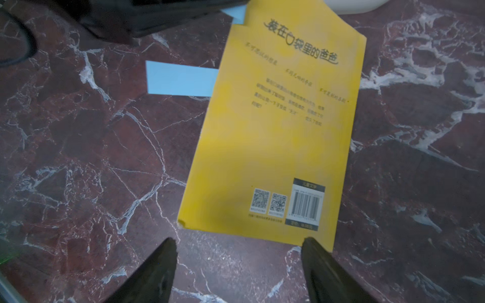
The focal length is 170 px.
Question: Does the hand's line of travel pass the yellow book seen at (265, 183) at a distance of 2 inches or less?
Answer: yep

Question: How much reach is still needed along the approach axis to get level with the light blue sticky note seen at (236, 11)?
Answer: That'd be 3.3 inches.

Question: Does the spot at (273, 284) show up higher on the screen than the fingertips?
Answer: Nope.

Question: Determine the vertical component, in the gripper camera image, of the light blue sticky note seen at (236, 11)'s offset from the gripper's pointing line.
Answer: The light blue sticky note seen at (236, 11) is 4.5 inches up.

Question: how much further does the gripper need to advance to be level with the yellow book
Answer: 2.0 inches from the fingertips.

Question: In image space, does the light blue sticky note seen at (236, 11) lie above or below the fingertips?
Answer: The light blue sticky note seen at (236, 11) appears above the fingertips in the shot.

